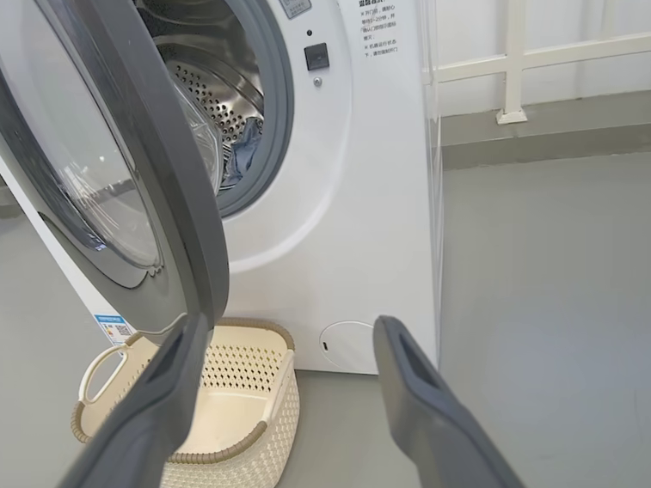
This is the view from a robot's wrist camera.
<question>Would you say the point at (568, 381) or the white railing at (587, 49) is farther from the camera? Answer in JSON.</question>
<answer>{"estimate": "white railing at (587, 49)"}</answer>
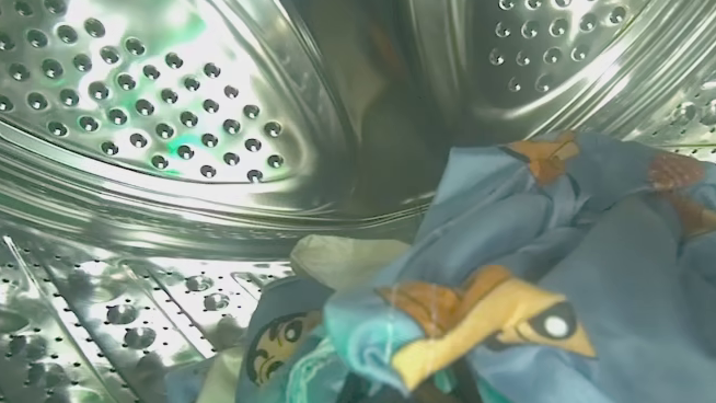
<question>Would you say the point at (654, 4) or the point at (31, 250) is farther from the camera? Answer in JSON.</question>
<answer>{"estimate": "point at (31, 250)"}</answer>
